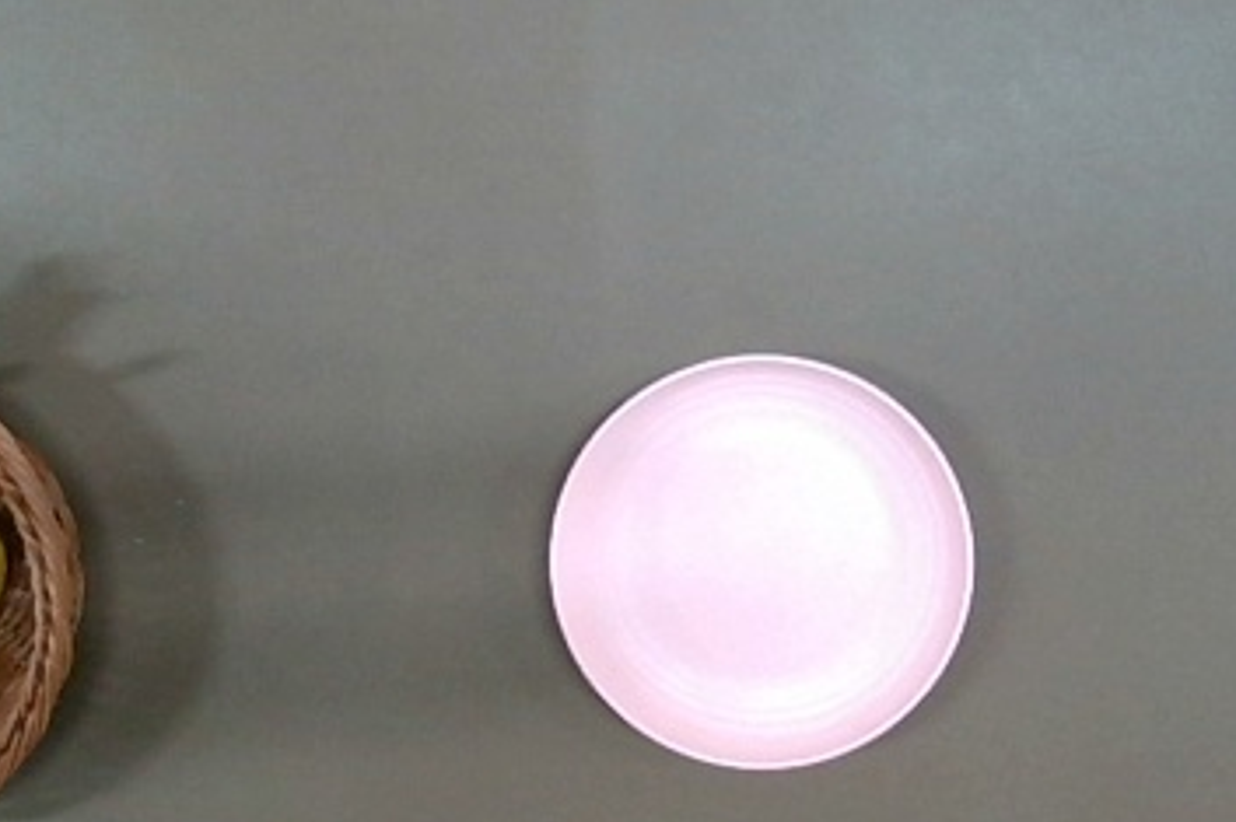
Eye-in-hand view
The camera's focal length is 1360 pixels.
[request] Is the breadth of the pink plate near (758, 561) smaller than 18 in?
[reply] Yes.
